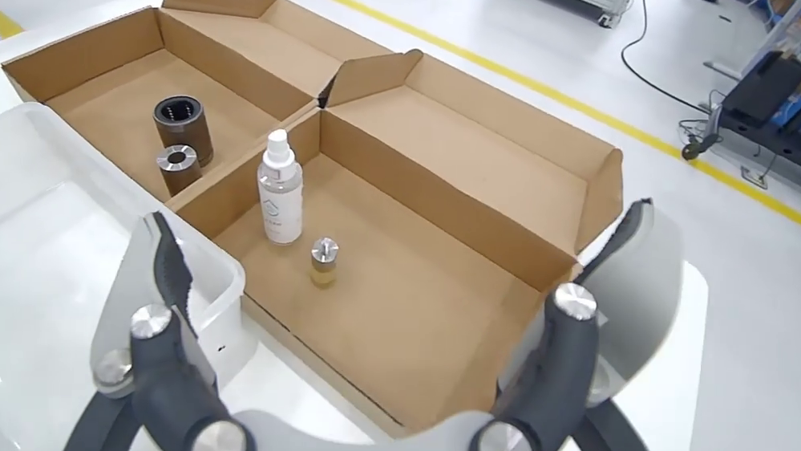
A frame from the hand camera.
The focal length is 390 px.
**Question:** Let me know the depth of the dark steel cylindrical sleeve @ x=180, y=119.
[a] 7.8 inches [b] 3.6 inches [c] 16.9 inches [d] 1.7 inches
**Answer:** c

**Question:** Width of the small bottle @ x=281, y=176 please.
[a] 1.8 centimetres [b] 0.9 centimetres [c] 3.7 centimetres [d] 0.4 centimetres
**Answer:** c

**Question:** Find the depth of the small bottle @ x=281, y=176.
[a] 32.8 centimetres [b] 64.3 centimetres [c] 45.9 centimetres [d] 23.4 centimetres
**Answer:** a

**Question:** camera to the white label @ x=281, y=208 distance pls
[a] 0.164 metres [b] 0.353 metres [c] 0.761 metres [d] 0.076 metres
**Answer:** b

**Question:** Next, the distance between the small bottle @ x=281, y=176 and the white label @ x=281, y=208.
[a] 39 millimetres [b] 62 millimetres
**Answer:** a

